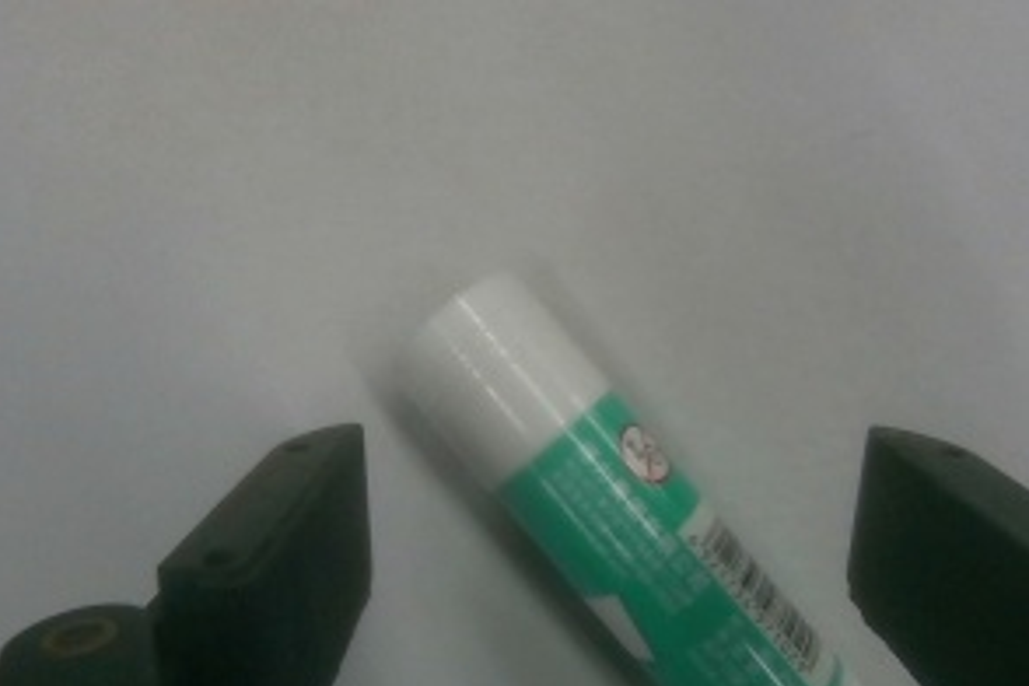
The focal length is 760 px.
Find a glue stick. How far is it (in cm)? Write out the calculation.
Position in the image: (519, 400)
Endpoints: (593, 607), (710, 507)
Size in pixels = √((710 − 593)² + (607 − 507)²) = 154 px
True size ≈ 2.3 cm
Distance from the camera = focal length × true size ÷ size in pixels = 760 × 2.3 ÷ 154 = 11.4 cm
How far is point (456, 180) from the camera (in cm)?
14.0
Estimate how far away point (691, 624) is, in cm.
11.0
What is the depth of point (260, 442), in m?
0.130
